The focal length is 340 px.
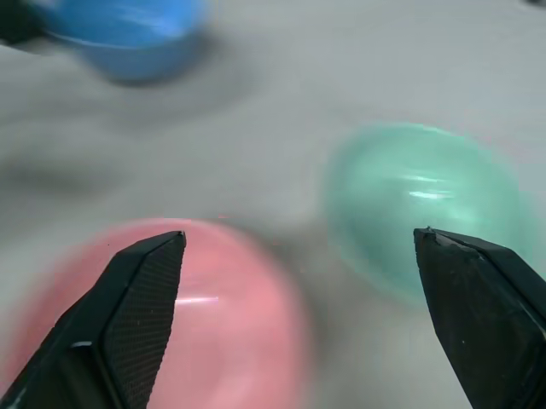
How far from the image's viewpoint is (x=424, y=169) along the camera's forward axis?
0.283m

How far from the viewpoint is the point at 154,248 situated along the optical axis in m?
0.082

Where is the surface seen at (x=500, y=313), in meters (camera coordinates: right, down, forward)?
(0.044, 0.021, 0.063)

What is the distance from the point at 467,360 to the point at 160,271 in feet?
0.241

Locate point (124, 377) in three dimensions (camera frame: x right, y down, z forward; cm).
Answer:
(-2.7, 3.3, 6.3)

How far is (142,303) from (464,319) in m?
0.071

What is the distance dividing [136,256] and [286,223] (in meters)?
0.179

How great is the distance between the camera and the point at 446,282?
0.083m

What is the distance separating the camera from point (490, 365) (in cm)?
6.6

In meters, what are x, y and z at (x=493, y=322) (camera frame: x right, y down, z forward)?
(0.044, 0.023, 0.065)

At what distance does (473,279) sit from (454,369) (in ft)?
0.079

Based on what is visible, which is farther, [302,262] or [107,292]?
[302,262]

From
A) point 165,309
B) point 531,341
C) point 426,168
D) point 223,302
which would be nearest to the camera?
point 531,341

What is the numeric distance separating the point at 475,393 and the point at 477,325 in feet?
0.048

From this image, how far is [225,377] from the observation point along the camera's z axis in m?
0.193

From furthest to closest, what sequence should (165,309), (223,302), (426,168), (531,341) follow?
(426,168) → (223,302) → (165,309) → (531,341)

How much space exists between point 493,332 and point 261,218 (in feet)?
0.631

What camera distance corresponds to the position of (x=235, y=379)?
0.629ft

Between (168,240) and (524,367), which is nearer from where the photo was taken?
(524,367)

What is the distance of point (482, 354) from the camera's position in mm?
68

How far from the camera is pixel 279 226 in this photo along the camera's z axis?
0.248 m

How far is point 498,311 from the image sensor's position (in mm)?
64

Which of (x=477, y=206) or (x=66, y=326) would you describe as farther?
(x=477, y=206)
